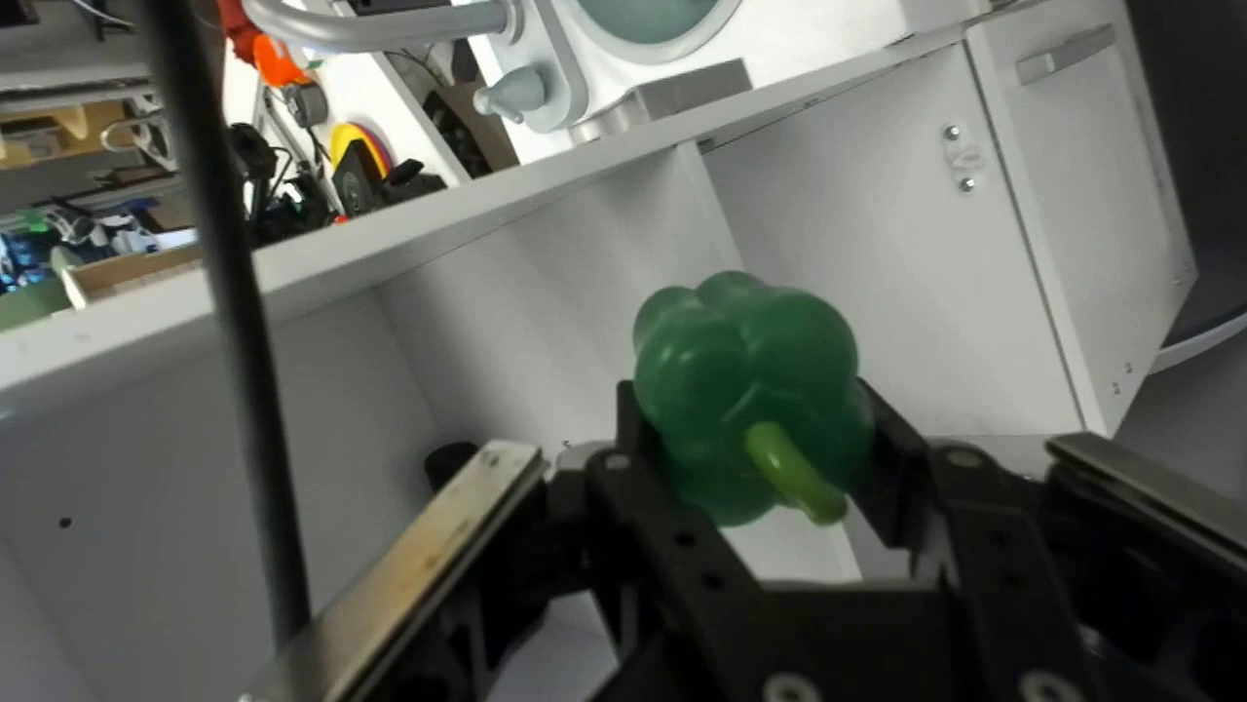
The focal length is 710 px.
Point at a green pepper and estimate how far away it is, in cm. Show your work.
Position in the image: (751, 396)
Opposite edges: (637, 400), (865, 395)
Size in the image = √((865 − 637)² + (400 − 395)²) = 228 px
True size ≈ 4.5 cm
Depth = focal length × true size / size in the image = 710 × 4.5 / 228 = 14.0 cm
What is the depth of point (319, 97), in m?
1.308
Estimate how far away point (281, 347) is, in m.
0.411
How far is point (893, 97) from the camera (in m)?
0.426
